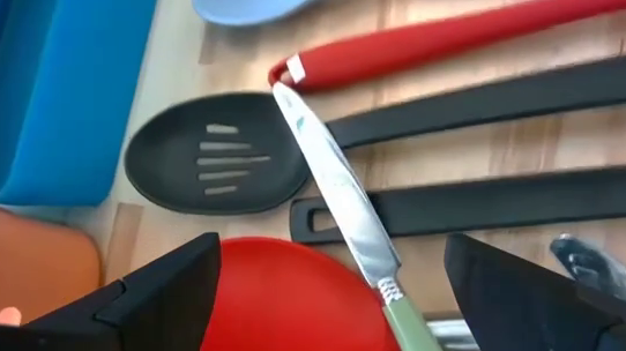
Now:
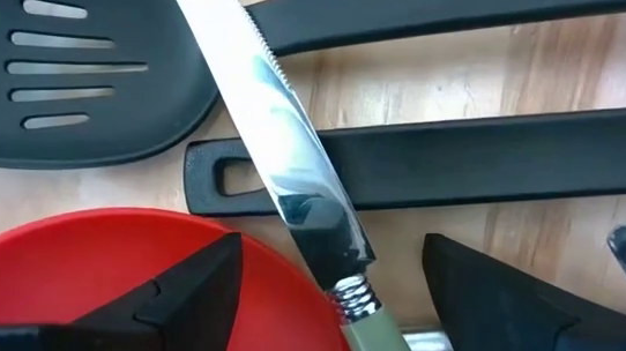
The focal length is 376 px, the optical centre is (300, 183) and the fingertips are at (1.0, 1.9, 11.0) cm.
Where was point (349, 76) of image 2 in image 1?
[389, 159]
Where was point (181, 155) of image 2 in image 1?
[288, 207]
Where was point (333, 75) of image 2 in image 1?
[379, 158]
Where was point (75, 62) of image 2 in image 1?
[232, 157]
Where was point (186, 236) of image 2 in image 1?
[290, 255]
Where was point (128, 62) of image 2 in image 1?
[259, 155]
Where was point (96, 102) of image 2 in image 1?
[242, 178]
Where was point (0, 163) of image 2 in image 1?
[189, 211]
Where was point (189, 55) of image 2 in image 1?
[293, 149]
